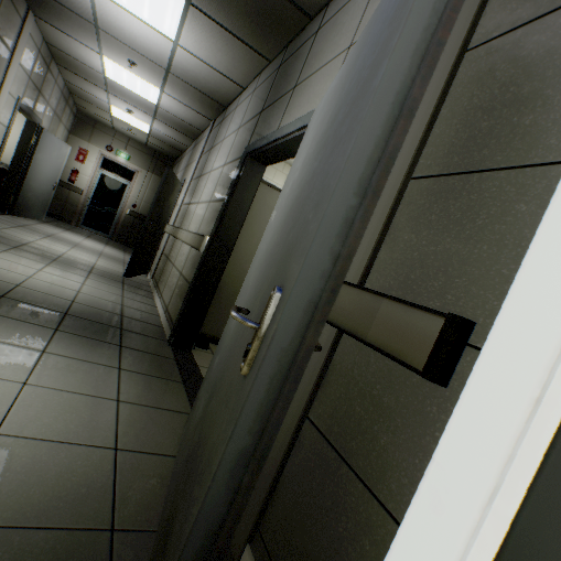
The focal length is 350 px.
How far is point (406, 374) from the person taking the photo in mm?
1015

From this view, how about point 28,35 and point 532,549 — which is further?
point 28,35

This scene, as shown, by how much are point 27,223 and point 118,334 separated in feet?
20.9

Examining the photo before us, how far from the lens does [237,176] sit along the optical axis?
3.59m

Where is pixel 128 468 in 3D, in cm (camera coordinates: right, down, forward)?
(-71, 89, 161)

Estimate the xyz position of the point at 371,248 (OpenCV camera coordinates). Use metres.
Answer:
(0.34, -0.12, 1.32)

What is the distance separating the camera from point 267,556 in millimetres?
1235

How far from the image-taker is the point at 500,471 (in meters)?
0.70

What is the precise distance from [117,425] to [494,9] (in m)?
2.47

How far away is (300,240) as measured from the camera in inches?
33.4

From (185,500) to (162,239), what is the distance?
719cm

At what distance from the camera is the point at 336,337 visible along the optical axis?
1.32m

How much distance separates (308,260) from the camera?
2.35 feet

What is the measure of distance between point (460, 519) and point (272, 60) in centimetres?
454

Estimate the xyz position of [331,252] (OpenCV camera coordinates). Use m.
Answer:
(0.10, -0.05, 0.72)

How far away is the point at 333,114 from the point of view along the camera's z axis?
121cm

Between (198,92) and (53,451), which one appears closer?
(53,451)

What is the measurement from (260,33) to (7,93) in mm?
4521

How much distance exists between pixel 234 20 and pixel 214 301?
285 centimetres

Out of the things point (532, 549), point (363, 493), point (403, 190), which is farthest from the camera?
point (403, 190)

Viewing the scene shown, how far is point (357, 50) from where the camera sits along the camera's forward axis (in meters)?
1.27

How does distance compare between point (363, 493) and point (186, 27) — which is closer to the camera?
point (363, 493)

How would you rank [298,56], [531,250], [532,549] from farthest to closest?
[298,56] → [531,250] → [532,549]
